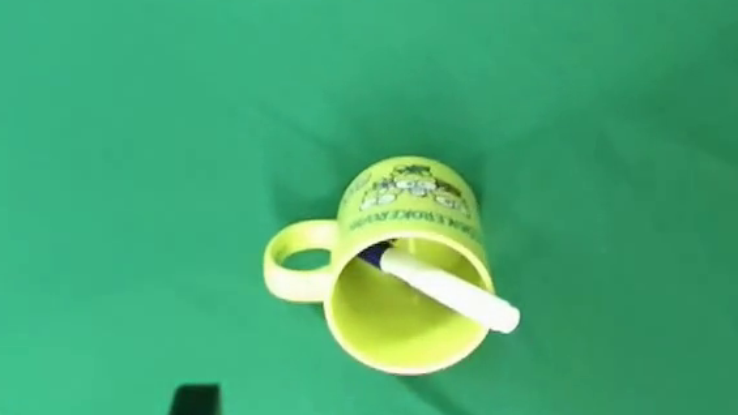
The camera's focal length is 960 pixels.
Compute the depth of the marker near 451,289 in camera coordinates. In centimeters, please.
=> Around 48.9 cm.
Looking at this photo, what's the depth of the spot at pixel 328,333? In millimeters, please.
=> It's roughly 609 mm from the lens.
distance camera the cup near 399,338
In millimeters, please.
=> Looks like 527 mm.
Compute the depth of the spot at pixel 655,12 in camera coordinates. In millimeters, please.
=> Somewhere near 519 mm.
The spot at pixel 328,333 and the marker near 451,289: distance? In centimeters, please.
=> About 14.3 cm.
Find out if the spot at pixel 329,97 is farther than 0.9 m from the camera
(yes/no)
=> no
